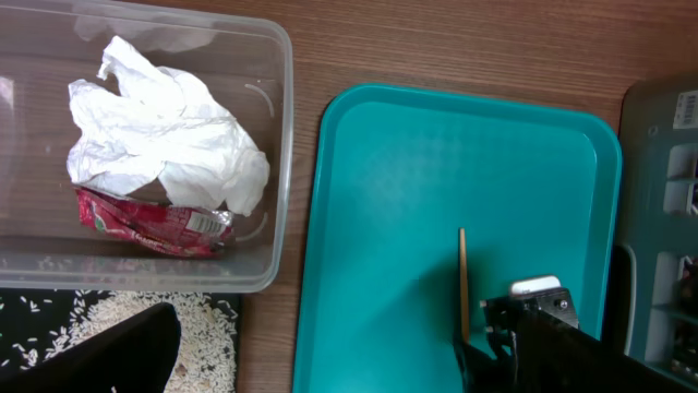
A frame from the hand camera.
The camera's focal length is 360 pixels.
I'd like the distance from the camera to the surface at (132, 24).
About 23.9cm from the camera.
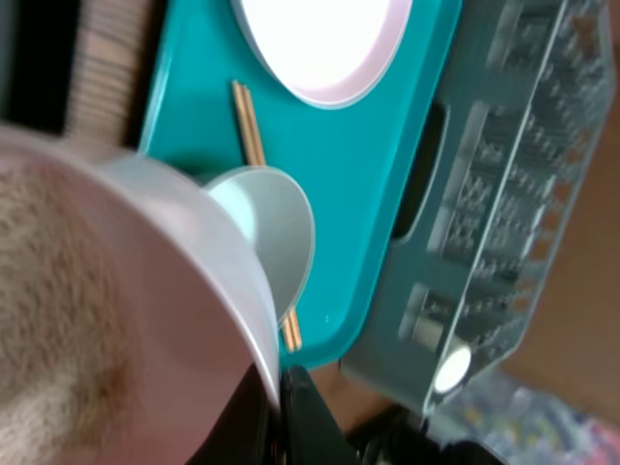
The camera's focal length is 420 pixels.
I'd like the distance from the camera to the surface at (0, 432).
About 12.3cm from the camera.
